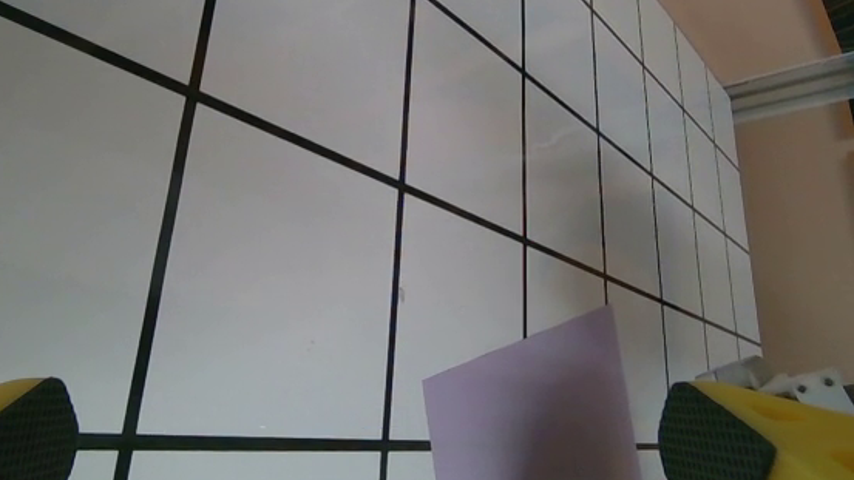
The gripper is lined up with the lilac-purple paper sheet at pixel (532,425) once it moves 8 centimetres to the right and 16 centimetres down.
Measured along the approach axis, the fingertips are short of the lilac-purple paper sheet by 14 centimetres.
